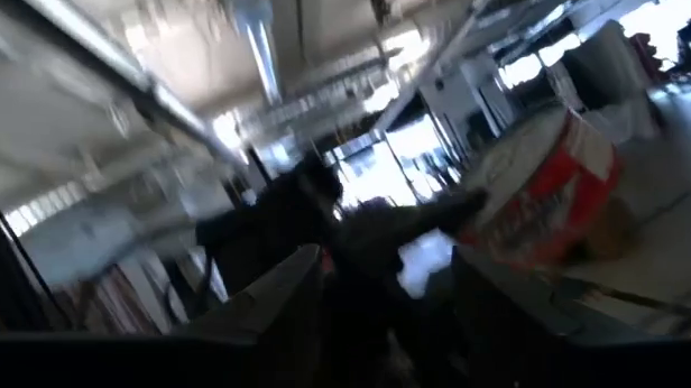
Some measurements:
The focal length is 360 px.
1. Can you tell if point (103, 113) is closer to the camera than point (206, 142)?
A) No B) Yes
B)
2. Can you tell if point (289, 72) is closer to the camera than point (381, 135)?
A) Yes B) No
A)
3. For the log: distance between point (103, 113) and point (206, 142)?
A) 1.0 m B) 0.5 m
A)
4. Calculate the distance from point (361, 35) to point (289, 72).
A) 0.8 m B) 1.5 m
A)
